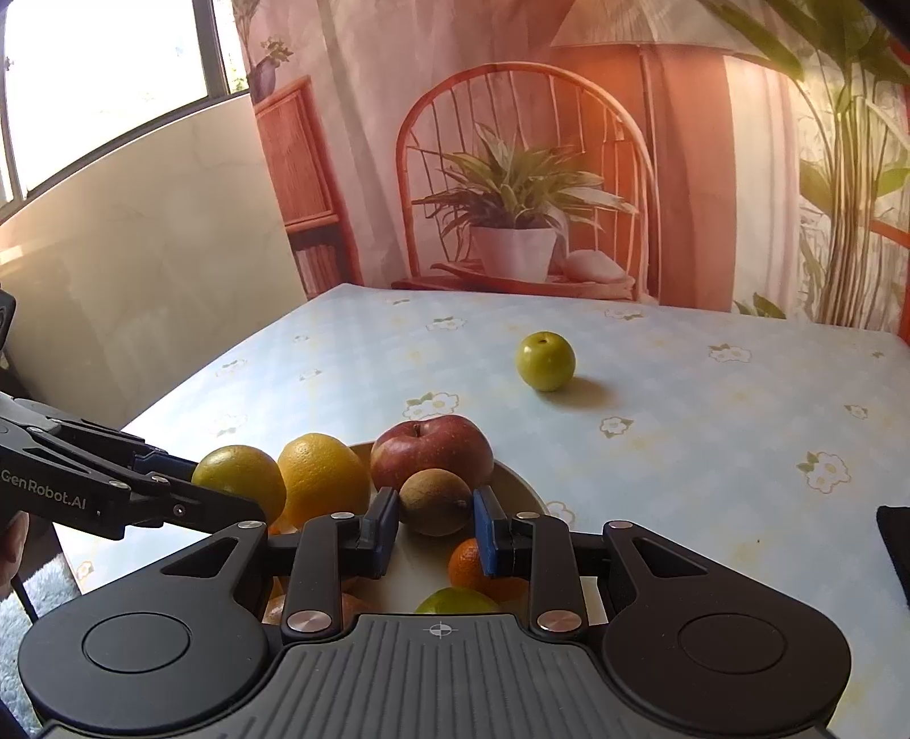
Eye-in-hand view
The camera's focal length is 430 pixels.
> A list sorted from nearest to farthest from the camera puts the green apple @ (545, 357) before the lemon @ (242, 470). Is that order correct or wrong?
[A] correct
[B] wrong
[B] wrong
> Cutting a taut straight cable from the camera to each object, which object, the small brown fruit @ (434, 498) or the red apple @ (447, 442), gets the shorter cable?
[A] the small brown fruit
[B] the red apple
[A] the small brown fruit
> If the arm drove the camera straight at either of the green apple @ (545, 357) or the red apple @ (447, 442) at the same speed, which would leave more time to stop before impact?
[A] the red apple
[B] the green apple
[B] the green apple
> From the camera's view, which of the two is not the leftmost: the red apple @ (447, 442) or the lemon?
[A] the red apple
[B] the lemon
[A] the red apple
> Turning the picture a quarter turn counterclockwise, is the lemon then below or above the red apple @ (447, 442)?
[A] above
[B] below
[B] below
